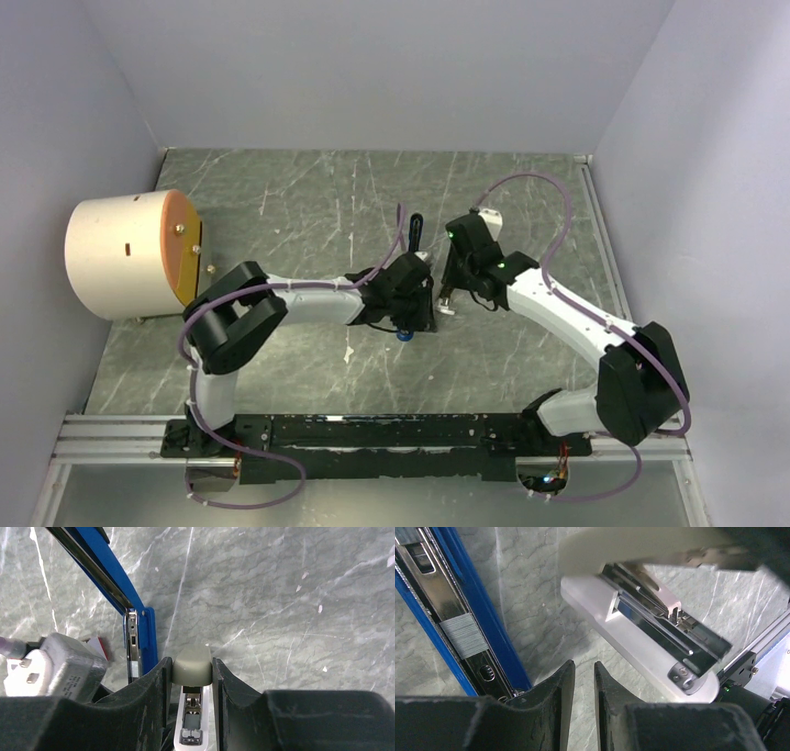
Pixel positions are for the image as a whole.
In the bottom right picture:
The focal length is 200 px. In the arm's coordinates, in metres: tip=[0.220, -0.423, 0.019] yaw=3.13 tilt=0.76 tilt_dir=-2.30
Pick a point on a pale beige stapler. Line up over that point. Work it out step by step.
Pale beige stapler: at (637, 639)
Spot straight below the gripper: (574, 656)
Offset right in the image ≈ 0.002 m
Offset up in the image ≈ 0.034 m
Image right, in the arm's axes = (cos(yaw), sin(yaw)) = (cos(3.13), sin(3.13)) = (-1.000, 0.012)
Image up, in the arm's axes = (-sin(yaw), cos(yaw)) = (-0.012, -1.000)
Move = offset right * image right + offset up * image up = 0.002 * (-1.000, 0.012) + 0.034 * (-0.012, -1.000) = (-0.002, -0.034) m
New position = tip + move = (0.220, -0.423) + (-0.002, -0.034) = (0.218, -0.457) m
Length of the move = sqrt((-0.002)^2 + (-0.034)^2) = 0.034 m
Lined up already (within 0.02 m)? 0.034 >= 0.02, so no
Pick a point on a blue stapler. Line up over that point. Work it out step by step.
Blue stapler: at (495, 634)
Spot straight below the gripper: (574, 656)
Offset right in the image ≈ -0.055 m
Offset up in the image ≈ 0.028 m
Image right, in the arm's axes = (cos(yaw), sin(yaw)) = (cos(3.13), sin(3.13)) = (-1.000, 0.012)
Image up, in the arm's axes = (-sin(yaw), cos(yaw)) = (-0.012, -1.000)
Move = offset right * image right + offset up * image up = -0.055 * (-1.000, 0.012) + 0.028 * (-0.012, -1.000) = (0.055, -0.029) m
New position = tip + move = (0.220, -0.423) + (0.055, -0.029) = (0.275, -0.452) m
Length of the move = sqrt(0.055^2 + (-0.029)^2) = 0.062 m
Lined up already (within 0.02 m)? 0.062 >= 0.02, so no
